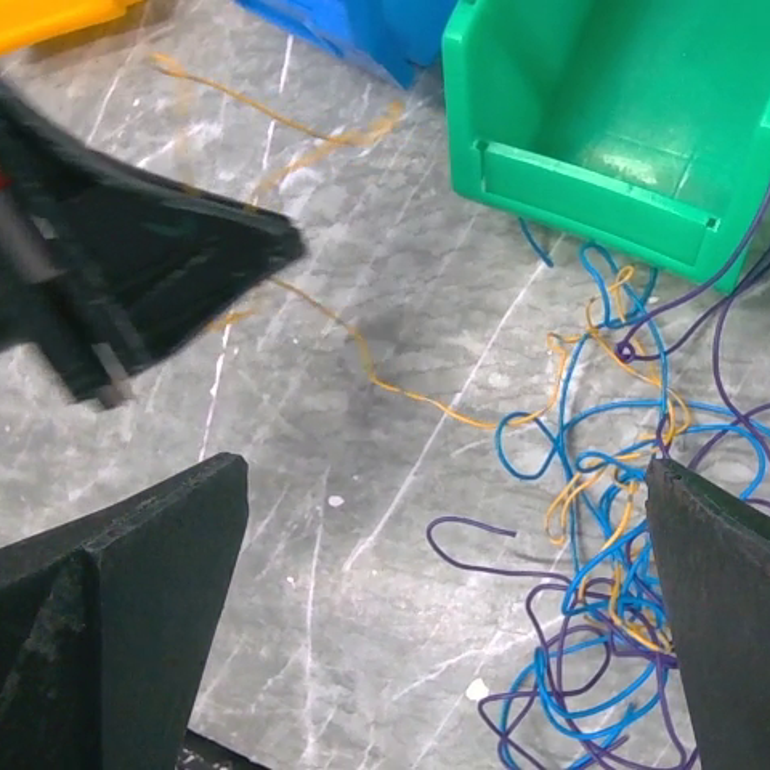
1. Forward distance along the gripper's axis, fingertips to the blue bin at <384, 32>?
206 millimeters
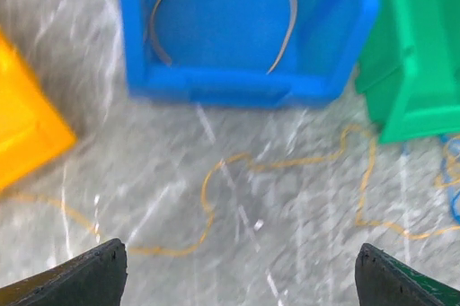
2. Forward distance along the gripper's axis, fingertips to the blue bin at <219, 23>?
239 millimeters
